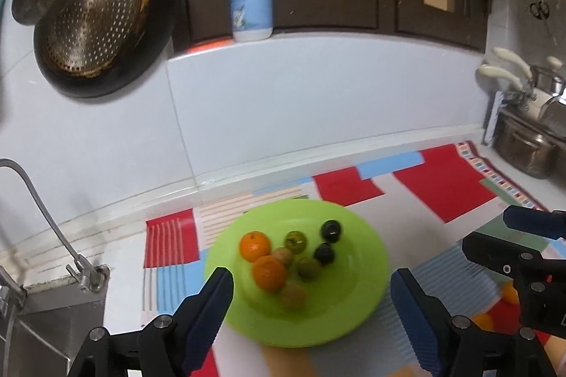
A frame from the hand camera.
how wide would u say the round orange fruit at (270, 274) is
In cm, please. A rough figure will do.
My estimate is 4cm.
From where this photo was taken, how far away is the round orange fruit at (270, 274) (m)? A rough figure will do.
Its depth is about 0.25m.
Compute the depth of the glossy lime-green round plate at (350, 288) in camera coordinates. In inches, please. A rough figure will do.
That's 11in.
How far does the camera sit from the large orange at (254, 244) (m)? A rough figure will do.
Around 0.29m.
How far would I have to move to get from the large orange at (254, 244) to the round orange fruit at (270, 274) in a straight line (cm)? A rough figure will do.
~5cm
